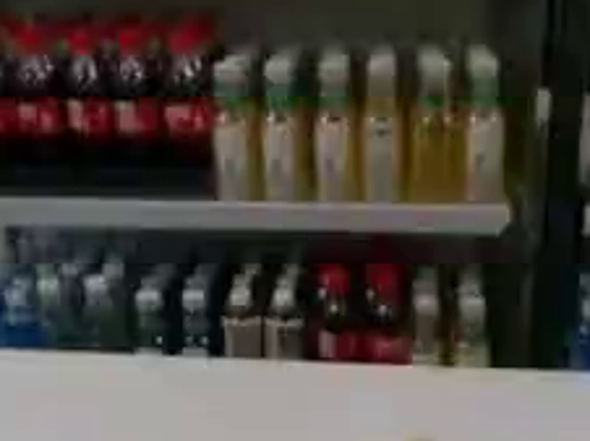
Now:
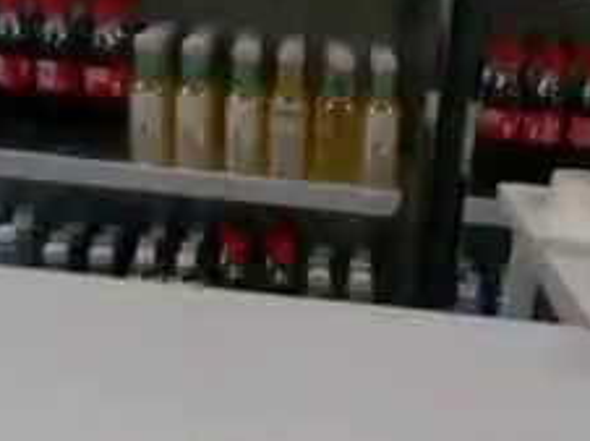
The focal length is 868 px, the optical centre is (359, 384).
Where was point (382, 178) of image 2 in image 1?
[489, 193]
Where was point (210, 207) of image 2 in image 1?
[305, 237]
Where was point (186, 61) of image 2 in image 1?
[270, 87]
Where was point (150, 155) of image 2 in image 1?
[237, 191]
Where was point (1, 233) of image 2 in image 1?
[91, 285]
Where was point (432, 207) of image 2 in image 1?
[547, 220]
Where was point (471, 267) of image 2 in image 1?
out of view
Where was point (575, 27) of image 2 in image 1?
out of view
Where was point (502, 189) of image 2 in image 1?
out of view
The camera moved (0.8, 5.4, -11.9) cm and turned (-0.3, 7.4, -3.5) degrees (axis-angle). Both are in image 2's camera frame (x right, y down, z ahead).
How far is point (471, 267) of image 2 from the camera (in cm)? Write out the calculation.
In image 1: out of view, so can't triangulate
Estimated depth ≈ 149.0 cm
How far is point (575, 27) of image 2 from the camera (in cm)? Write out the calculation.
In image 1: out of view, so can't triangulate
Estimated depth ≈ 154.7 cm
